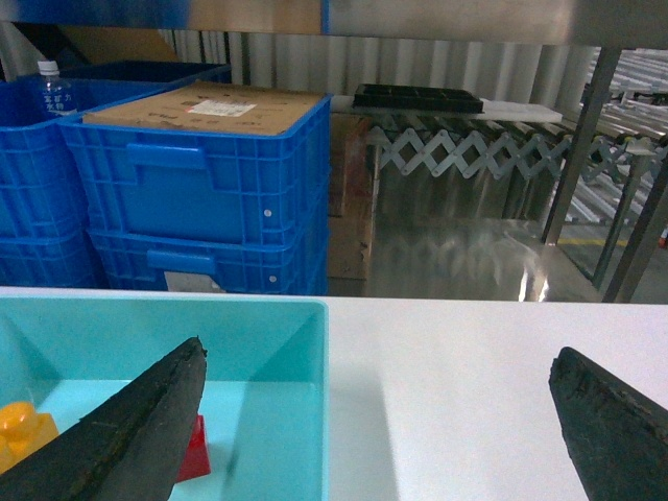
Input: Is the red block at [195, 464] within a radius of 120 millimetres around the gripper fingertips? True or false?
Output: false
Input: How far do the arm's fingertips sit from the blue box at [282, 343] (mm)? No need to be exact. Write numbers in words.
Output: three hundred twenty-one millimetres
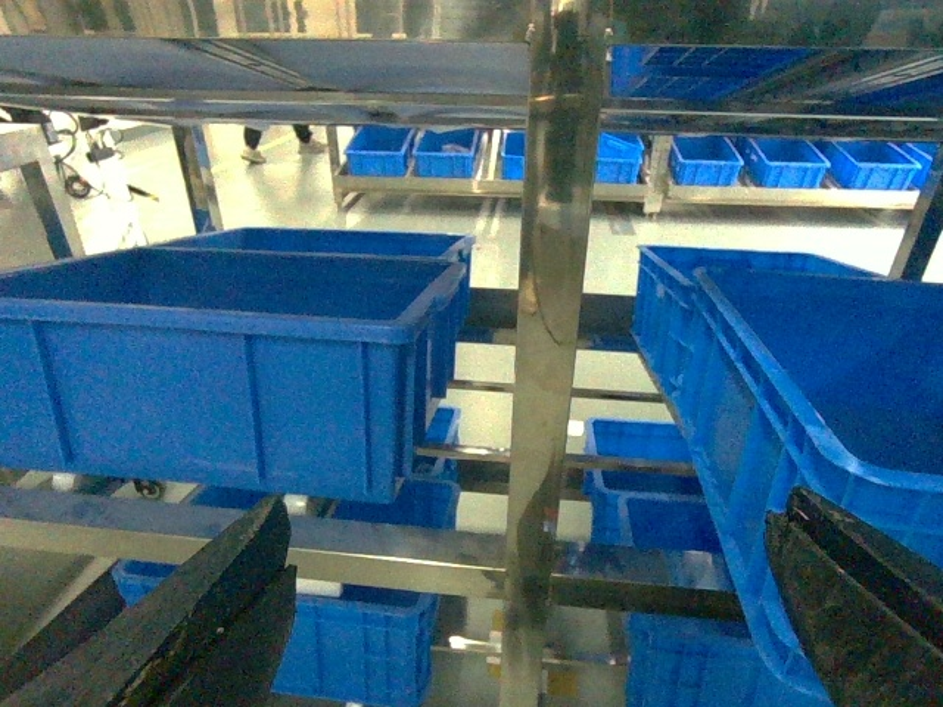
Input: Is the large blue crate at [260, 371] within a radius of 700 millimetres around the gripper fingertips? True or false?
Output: true
